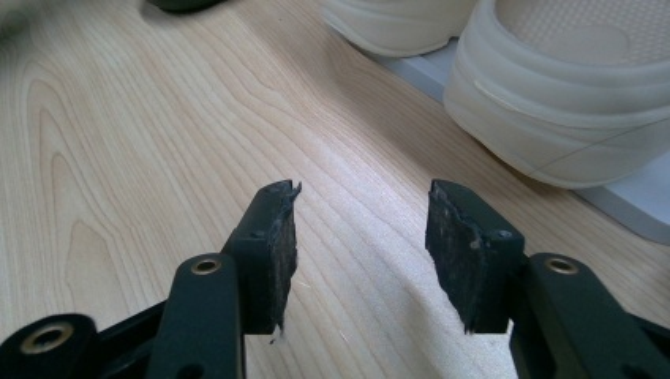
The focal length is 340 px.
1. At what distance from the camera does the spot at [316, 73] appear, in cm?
21.2 cm
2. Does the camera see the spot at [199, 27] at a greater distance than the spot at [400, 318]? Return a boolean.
true
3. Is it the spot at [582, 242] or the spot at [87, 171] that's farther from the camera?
the spot at [87, 171]
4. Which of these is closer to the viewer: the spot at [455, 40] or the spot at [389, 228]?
the spot at [389, 228]
